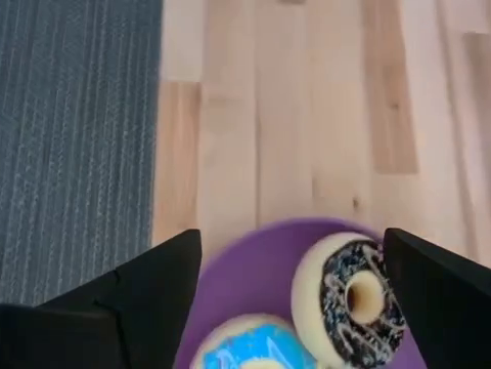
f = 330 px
| range to the blue-iced donut at pixel <248, 352> from gripper tips (centimeters) | 11 |
| tip-to-brown-and-cream donut at pixel <350, 300> offset (centimeters; use signs: + is right and down and forward) | (4, 7, 6) |
